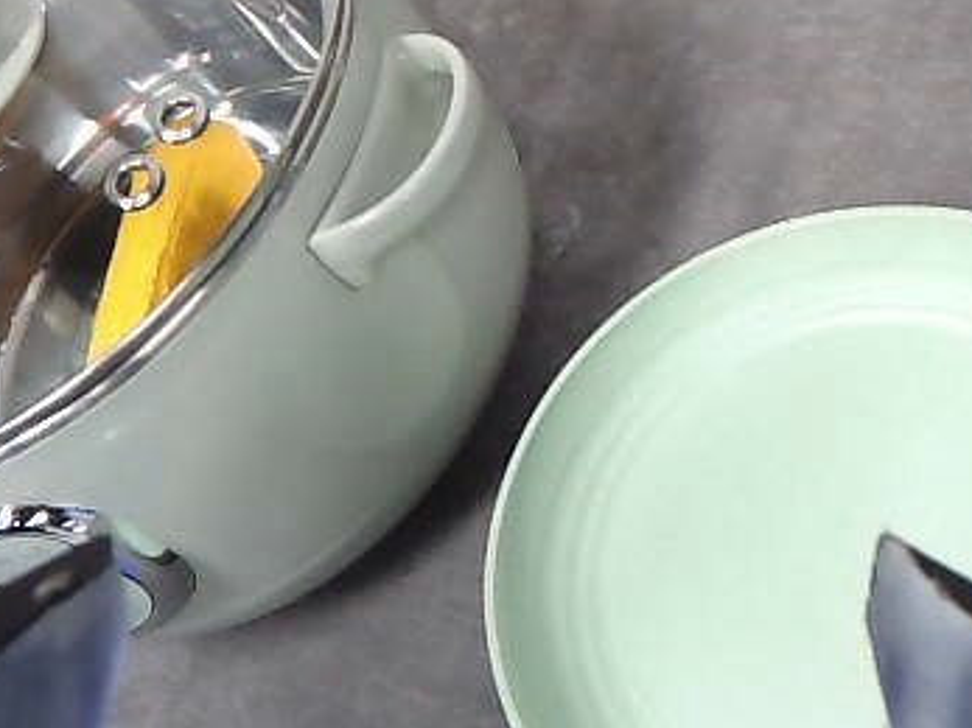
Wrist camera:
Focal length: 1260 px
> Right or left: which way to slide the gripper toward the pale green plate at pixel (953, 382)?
Right.
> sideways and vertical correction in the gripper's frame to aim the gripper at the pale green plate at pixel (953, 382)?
Right: 12.8cm, down: 7.1cm.
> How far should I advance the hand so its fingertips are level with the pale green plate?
20.9cm.
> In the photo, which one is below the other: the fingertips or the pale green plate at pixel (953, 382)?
The fingertips.
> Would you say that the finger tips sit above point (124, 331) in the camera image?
No.
